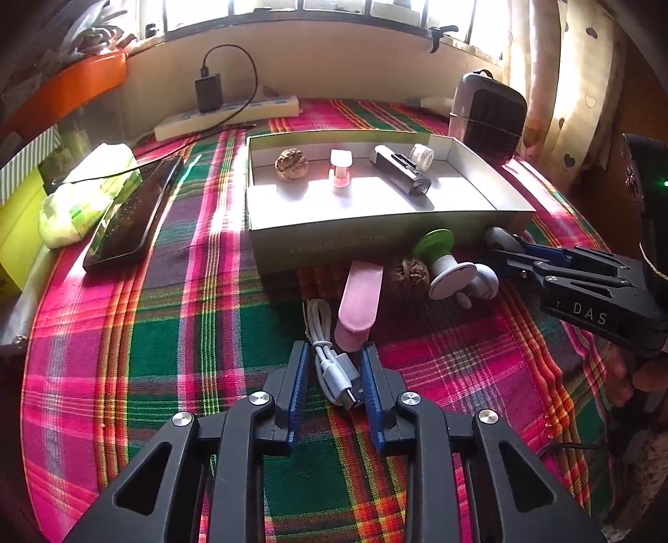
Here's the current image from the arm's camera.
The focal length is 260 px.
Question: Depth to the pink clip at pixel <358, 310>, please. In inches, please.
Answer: 4.7

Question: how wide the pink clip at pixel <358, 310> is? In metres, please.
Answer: 0.017

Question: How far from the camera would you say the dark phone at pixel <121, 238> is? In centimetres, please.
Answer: 15.8

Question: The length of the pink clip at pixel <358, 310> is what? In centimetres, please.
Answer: 4.8

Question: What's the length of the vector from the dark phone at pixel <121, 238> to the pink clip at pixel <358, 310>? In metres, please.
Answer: 0.198

